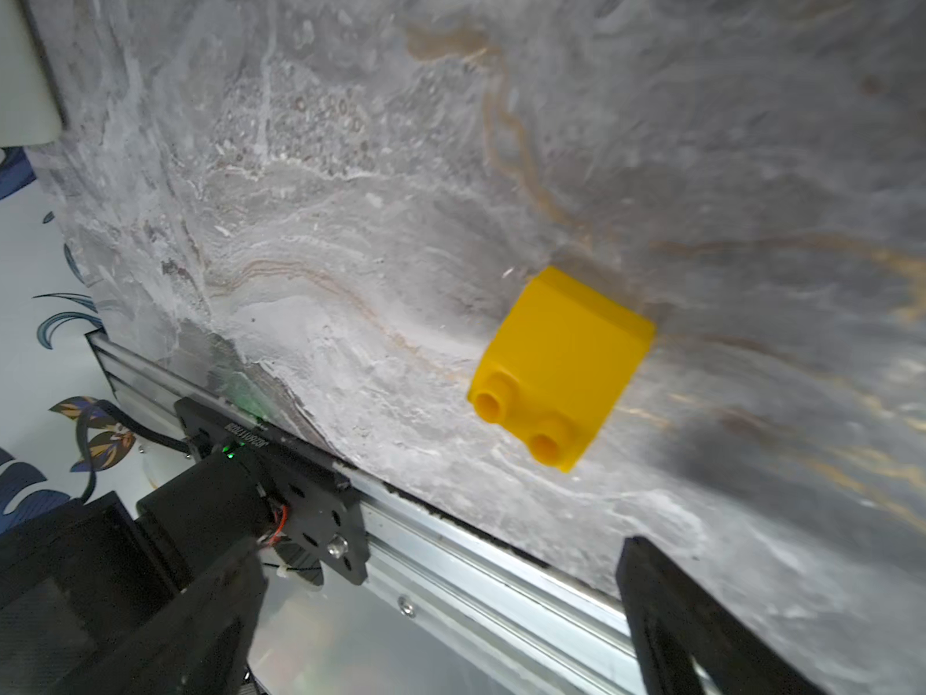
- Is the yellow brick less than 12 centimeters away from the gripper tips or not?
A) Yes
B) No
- A)
